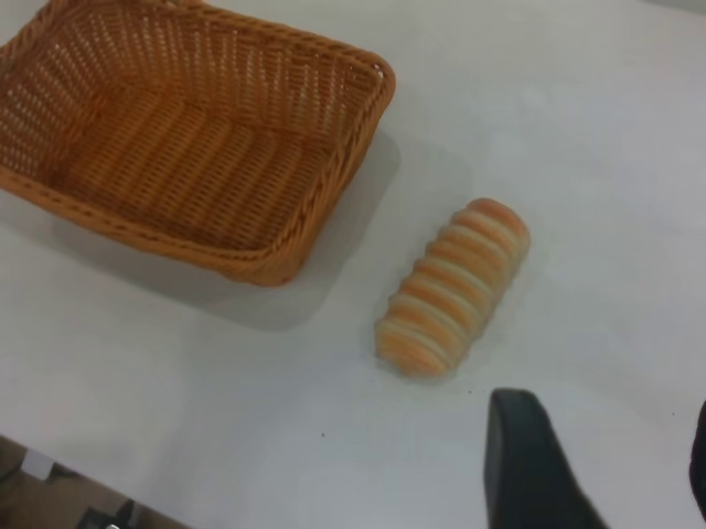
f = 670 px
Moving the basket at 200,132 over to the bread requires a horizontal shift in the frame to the right.
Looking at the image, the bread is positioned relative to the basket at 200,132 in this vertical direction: down.
